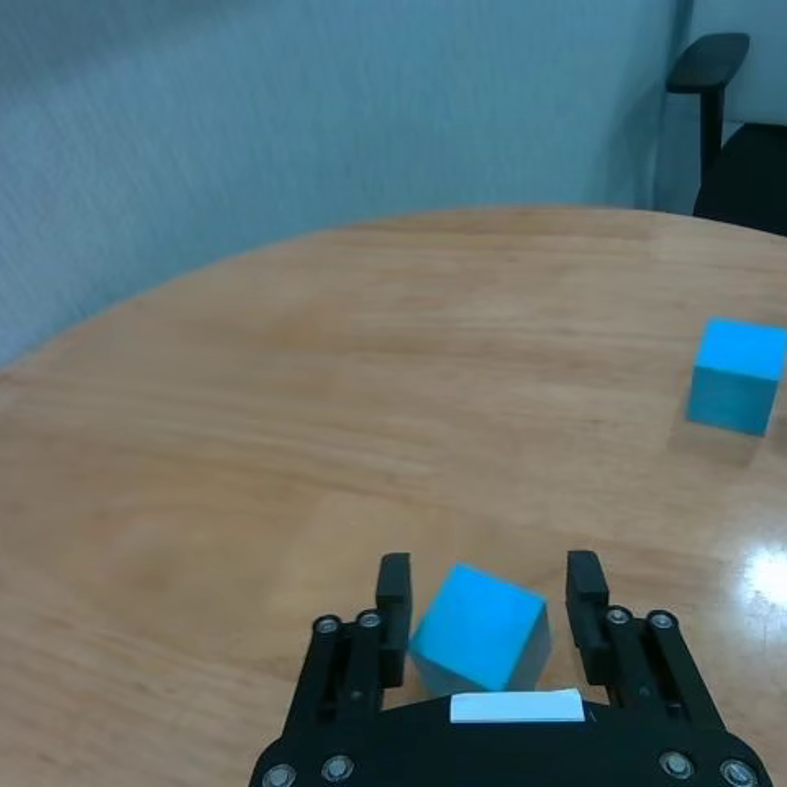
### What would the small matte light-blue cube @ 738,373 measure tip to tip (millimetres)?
about 41mm

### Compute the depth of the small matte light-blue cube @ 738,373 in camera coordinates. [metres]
about 0.234m

